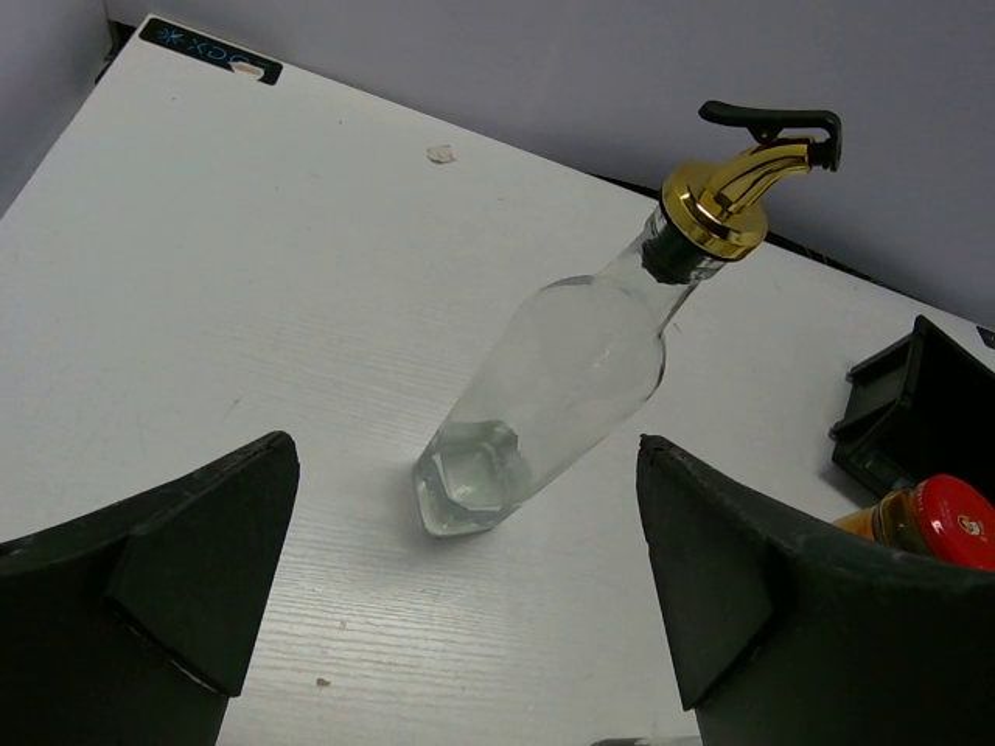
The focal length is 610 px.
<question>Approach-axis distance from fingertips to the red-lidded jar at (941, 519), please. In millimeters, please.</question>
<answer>77</answer>
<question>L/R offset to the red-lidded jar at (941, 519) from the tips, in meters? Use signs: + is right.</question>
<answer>0.266</answer>
